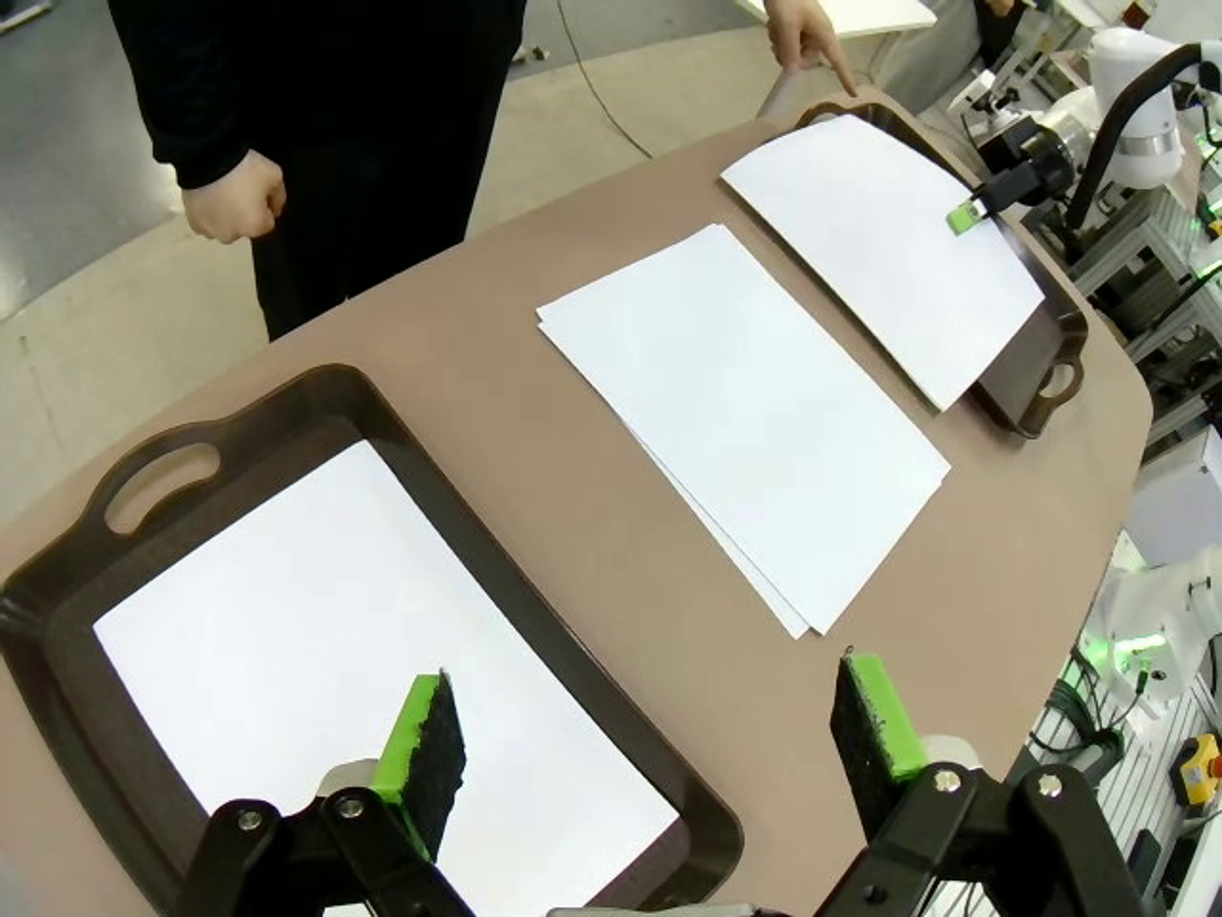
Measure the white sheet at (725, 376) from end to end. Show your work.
Physical size ≈ 30.1 cm
Endpoints: (626, 267), (887, 553)
Size in pixels = √((887 − 626)² + (553 − 267)²) = 387 px
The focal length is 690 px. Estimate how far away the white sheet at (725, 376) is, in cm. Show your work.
Depth = focal length × physical size / size in pixels = 690 × 30.1 / 387 = 53.7 cm
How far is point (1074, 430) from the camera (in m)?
0.633
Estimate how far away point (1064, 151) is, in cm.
56.0
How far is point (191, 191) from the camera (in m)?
0.454
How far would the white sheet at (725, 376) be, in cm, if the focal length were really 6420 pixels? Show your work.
Depth = focal length × physical size / size in pixels = 6420 × 30.1 / 387 = 499.3 cm
